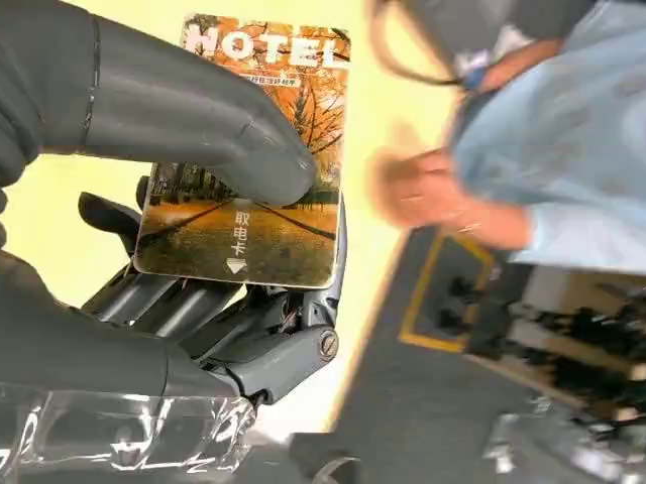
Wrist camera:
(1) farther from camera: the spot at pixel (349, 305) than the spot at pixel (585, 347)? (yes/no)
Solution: No.
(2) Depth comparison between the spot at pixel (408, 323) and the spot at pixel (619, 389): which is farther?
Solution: spot at pixel (408, 323)
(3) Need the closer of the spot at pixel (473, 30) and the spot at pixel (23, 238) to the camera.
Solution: spot at pixel (23, 238)
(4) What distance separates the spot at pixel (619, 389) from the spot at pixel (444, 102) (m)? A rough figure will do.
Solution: 1.68
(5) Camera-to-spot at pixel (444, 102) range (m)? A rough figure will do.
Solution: 0.51
